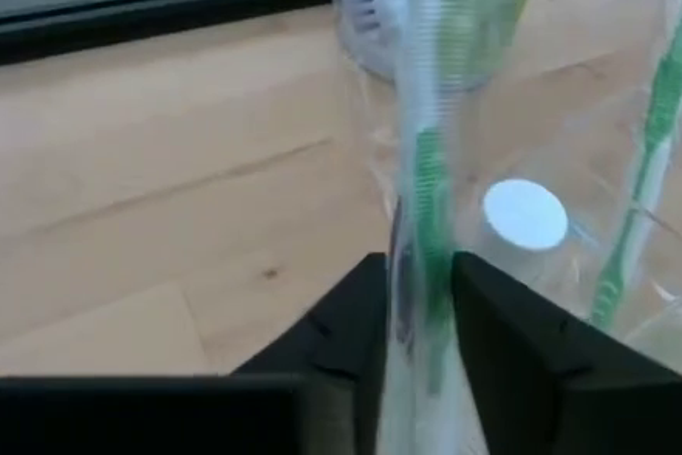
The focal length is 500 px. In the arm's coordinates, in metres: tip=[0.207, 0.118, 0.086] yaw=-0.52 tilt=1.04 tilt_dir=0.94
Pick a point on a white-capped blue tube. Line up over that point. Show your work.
White-capped blue tube: pixel (525, 214)
Spot straight below the gripper: (416, 268)
Gap right in the picture ≈ 0.030 m
Gap up in the picture ≈ 0.020 m
Picture right, in the arm's axes = (cos(yaw), sin(yaw)) = (cos(-0.52), sin(-0.52)) = (0.868, -0.497)
Picture up, in the arm's axes = (-sin(yaw), cos(yaw)) = (0.497, 0.868)
Move = gap right * picture right + gap up * picture up = 0.030 * (0.868, -0.497) + 0.020 * (0.497, 0.868) = (0.036, 0.002) m
Goal = tip + move = (0.207, 0.118) + (0.036, 0.002) = (0.243, 0.120) m
Distance to move = sqrt(0.036^2 + 0.002^2) = 0.036 m
Already lined up (within 0.02 m)? 0.036 >= 0.02, so no
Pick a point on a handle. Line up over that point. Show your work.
Handle: pixel (416, 277)
Spot straight below the gripper: (416, 268)
Gap right in the picture ≈ -0.001 m
Gap up in the picture ≈ -0.004 m
Picture right, in the arm's axes = (cos(yaw), sin(yaw)) = (cos(-0.52), sin(-0.52)) = (0.868, -0.497)
Picture up, in the arm's axes = (-sin(yaw), cos(yaw)) = (0.497, 0.868)
Move = gap right * picture right + gap up * picture up = -0.001 * (0.868, -0.497) + (-0.004) * (0.497, 0.868) = (-0.003, -0.003) m
Goal = tip + move = (0.207, 0.118) + (-0.003, -0.003) = (0.204, 0.115) m
Distance to move = sqrt((-0.003)^2 + (-0.003)^2) = 0.004 m
Already lined up (within 0.02 m)? 0.004 < 0.02, so yes
